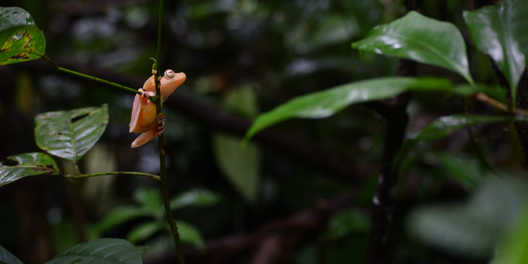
How far does the leaf with water droplet at pixel column 420, row 43 lie from the point of view of this shot?
A. 100.6 cm
B. 48.6 cm
C. 23.5 cm
C
Please report how much more distance separates the camera from the spot at pixel column 386, row 208 than from the broad green leaf at pixel column 344, row 99.
A. 8.4 cm
B. 23.7 cm
C. 14.1 cm
C
Please determine how far apart the broad green leaf at pixel column 344, row 99 and the leaf with water droplet at pixel column 420, row 43 are.
A. 1.2 cm
B. 2.1 cm
C. 3.9 cm
D. 7.0 cm
D
Does the spot at pixel column 57, row 135 sit beyond the 20 cm mark from the camera?
A. Yes
B. No
A
Can you tell how far the spot at pixel column 42, row 134 is from the camera?
A. 8.1 cm
B. 12.5 cm
C. 30.0 cm
D. 19.4 cm
C
